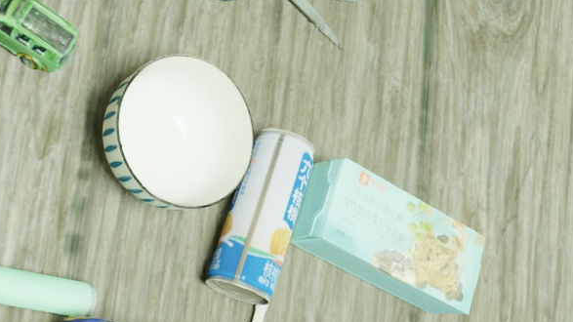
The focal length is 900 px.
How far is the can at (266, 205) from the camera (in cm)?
71.8
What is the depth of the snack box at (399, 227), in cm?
77.5
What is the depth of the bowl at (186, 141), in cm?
68.2
